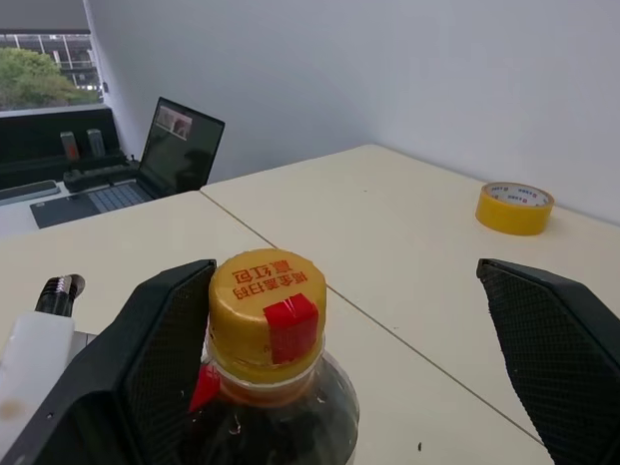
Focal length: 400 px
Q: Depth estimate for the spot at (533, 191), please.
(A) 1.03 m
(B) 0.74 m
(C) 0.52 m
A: (C) 0.52 m
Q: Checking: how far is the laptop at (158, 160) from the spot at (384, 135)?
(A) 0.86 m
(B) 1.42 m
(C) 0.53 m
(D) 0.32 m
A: (C) 0.53 m
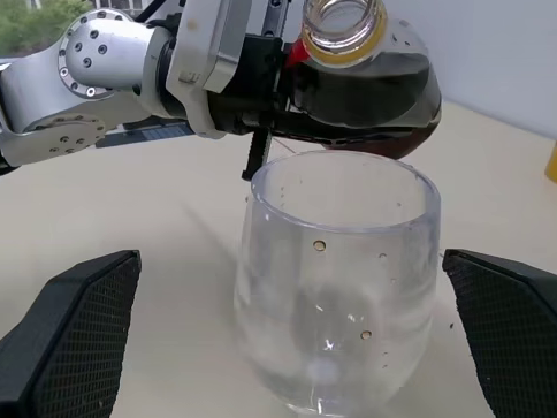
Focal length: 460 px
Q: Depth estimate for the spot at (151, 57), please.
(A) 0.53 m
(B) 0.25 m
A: (B) 0.25 m
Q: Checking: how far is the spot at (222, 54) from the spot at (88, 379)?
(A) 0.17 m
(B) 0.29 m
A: (A) 0.17 m
